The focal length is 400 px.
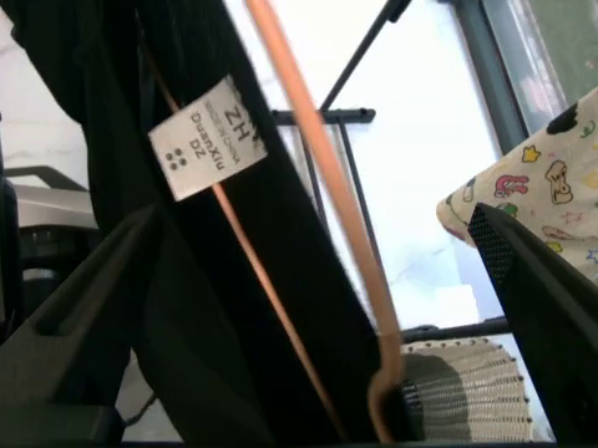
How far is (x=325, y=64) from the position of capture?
1397mm

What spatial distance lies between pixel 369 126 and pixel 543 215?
0.896 meters

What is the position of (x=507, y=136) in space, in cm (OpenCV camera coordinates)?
(76.2, -32.2, 149.6)

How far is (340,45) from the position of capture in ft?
4.728

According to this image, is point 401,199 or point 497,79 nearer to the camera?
point 401,199

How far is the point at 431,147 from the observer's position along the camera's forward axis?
1427 millimetres

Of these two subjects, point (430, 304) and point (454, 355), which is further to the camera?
point (430, 304)

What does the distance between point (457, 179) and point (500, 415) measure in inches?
33.37

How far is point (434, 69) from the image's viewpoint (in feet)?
5.082

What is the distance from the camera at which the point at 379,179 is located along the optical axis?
1321 mm

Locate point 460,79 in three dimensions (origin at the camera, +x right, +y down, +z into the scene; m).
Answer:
(0.621, -0.562, 1.573)

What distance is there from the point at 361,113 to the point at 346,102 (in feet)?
0.257

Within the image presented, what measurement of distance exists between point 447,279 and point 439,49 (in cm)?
91.6

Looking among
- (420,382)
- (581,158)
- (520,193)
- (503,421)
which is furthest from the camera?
(420,382)

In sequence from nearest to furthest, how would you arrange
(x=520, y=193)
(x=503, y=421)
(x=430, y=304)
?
1. (x=520, y=193)
2. (x=503, y=421)
3. (x=430, y=304)

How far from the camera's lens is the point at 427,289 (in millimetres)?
1251

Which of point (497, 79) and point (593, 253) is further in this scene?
point (497, 79)

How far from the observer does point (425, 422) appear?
0.944 m

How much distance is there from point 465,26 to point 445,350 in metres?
1.417

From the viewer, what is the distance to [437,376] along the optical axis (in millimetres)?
905

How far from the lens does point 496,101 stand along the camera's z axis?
1537 mm

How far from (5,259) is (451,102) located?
1.527 m

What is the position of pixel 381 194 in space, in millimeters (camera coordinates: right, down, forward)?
(264, -95, 1308)
